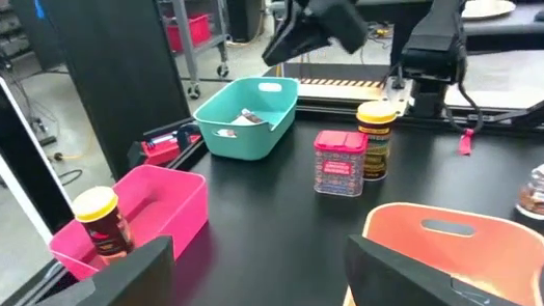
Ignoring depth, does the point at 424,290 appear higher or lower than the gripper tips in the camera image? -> lower
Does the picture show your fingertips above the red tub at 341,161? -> no
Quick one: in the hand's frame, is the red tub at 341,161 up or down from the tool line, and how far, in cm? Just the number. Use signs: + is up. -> -6.4
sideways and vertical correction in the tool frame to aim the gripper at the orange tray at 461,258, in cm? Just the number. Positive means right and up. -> (22.7, -12.7)
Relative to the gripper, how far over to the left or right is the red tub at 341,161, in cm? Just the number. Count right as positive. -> 14.1
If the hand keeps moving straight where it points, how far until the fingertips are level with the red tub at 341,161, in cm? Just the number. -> 34.7
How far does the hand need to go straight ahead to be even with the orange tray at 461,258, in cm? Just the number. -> 20.1
